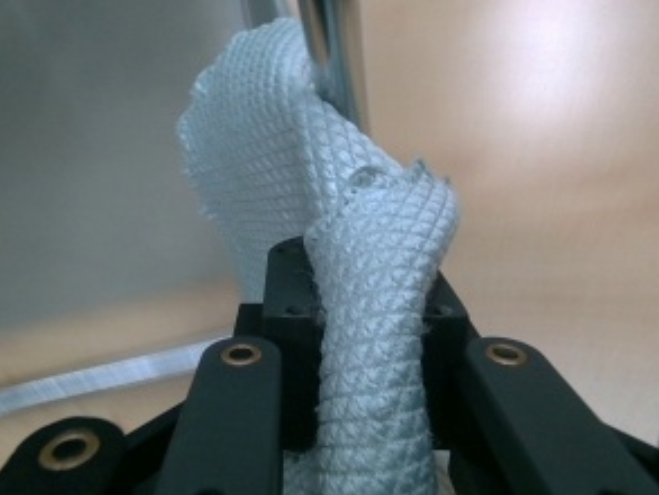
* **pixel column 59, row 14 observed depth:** 12 in
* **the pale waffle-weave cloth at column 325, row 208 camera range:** 3 in
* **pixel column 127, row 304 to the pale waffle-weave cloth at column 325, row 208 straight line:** 4 in
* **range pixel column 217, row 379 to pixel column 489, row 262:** 5 in
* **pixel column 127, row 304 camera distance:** 7 in
